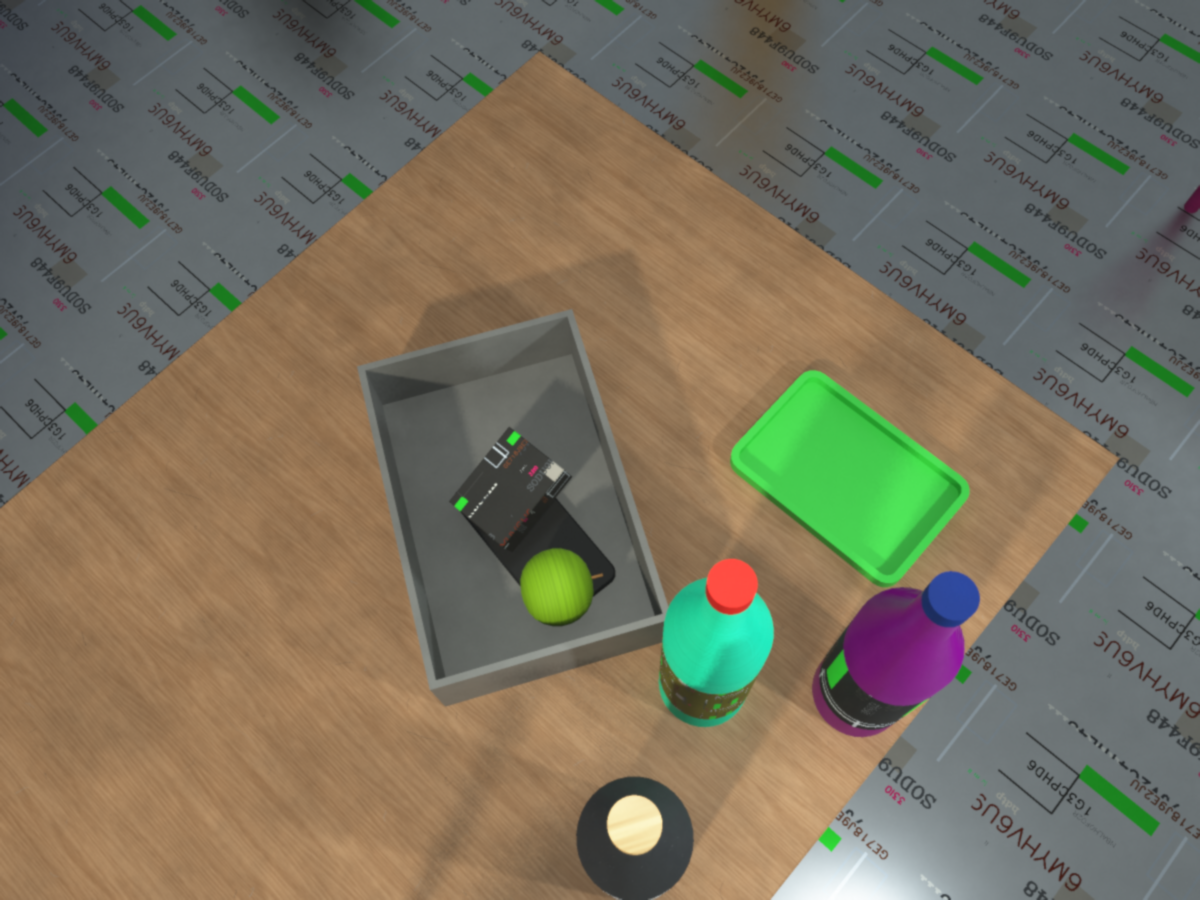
- How far away from the viewer does the bottle at [634, 838] sit? Answer in a sentence.
- That's 23.1 in.
- Which has more distance from the camera: the point at [1074, 376] or the point at [597, 504]? Answer in a sentence.
- The more distant is the point at [1074, 376].
- Find out if the point at [498, 365] is farther than 20 in from the camera
Yes or no?
- Yes.
- depth from camera for the tray at [849, 477]
Answer in a sentence.
- It's roughly 38.7 in from the lens.
- i need the depth for the point at [589, 542]
Answer in a sentence.
- It's roughly 37.7 in from the lens.
- Roughly how far is the tray at [849, 477] from the bottle at [634, 838] in the actual scene? Tell me briefly.
- ~19.1 in
- Let me check the distance from the point at [597, 504] to the point at [737, 711]. Answer in a sentence.
- It's about 8.7 in.
